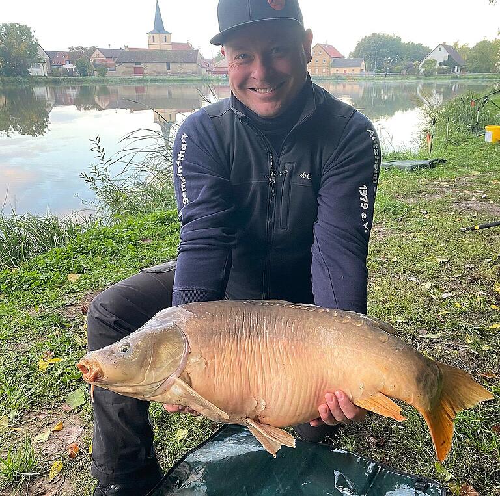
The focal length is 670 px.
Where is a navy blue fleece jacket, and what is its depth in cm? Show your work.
Position in the image: (277, 205)
Edges: (177, 262), (378, 145)
Size in the image = √((378 - 177)² + (262 - 145)²) = 233 px
Real size ≈ 54.6 cm
Depth = focal length · real size / size in the image = 670 · 54.6 / 233 = 157.0 cm
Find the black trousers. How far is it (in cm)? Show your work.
Position in the image: (126, 411)
Edges: (130, 277), (136, 482)
Size in the image = √((136 - 130)² + (482 - 277)²) = 205 px
Real size ≈ 44.6 cm
Depth = focal length · real size / size in the image = 670 · 44.6 / 205 = 145.8 cm
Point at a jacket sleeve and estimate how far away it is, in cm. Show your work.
Position in the image: (346, 219)
Edges: (334, 307), (358, 112)
Size in the image = √((358 - 334)² + (307 - 112)²) = 196 px
Real size ≈ 44.9 cm
Depth = focal length · real size / size in the image = 670 · 44.9 / 196 = 153.5 cm
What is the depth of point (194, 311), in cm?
127.3
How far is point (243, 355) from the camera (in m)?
1.250
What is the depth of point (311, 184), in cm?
158.9
